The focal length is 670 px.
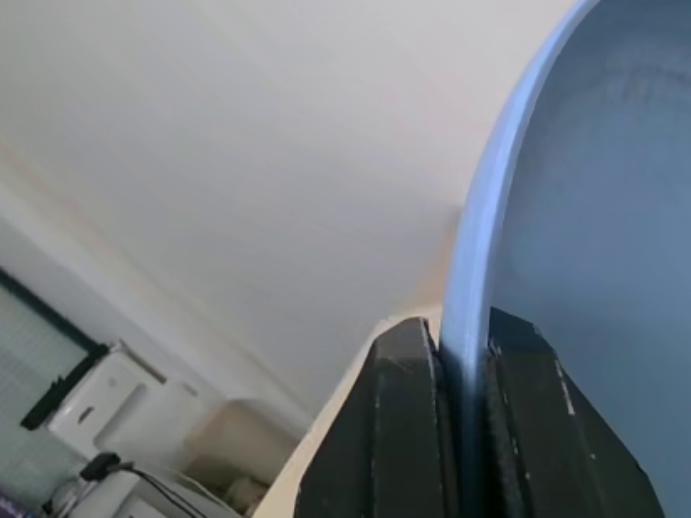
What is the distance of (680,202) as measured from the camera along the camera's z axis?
0.147m

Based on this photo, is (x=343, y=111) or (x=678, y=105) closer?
(x=678, y=105)

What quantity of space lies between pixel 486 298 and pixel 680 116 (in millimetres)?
97

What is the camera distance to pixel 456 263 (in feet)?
0.293

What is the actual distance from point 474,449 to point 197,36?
90.7 cm

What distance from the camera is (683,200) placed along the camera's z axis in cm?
14.7

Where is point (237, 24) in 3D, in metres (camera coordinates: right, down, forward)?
(-0.134, -0.294, 0.853)

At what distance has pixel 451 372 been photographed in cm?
7.9

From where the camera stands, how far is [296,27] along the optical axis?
2.669ft

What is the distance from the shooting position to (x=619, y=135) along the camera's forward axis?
0.446 feet

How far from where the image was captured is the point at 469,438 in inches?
2.87

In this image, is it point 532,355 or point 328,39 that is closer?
point 532,355

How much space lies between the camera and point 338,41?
79.8 cm

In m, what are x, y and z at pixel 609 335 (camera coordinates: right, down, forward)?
(0.052, 0.015, 0.126)

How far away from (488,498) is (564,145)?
7.8 cm

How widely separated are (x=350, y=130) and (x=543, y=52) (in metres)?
0.787

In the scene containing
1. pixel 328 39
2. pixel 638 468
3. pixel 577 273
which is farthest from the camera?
pixel 328 39

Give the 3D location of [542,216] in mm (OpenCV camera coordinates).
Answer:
(36, -8, 120)

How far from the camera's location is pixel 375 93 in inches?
32.32

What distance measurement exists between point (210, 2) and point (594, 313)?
824 mm

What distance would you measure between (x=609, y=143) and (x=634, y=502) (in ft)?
0.298

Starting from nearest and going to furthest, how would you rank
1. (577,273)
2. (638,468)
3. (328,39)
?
(638,468) < (577,273) < (328,39)

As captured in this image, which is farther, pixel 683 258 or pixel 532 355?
pixel 683 258
